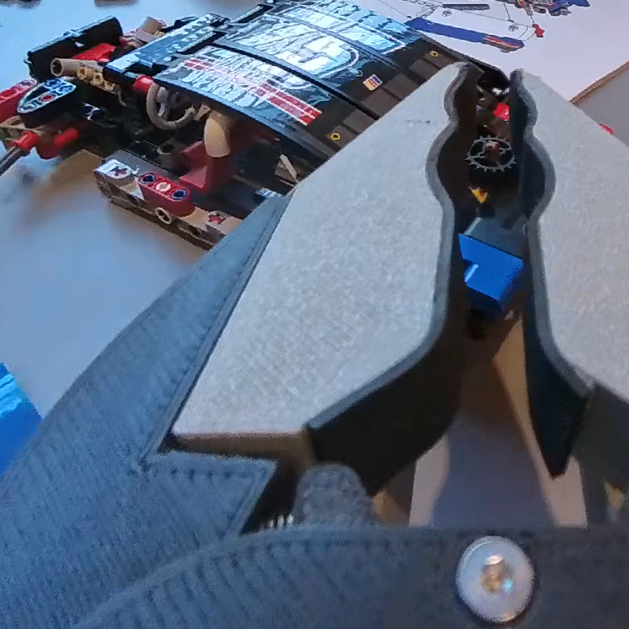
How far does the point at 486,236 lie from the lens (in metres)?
0.182

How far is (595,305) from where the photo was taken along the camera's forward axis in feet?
0.244

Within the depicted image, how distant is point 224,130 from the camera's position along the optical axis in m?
0.211

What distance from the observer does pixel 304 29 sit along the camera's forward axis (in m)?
0.220

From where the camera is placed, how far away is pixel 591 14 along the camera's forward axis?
1.080 ft

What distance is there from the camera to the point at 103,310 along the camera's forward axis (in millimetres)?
251

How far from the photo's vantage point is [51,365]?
241 mm
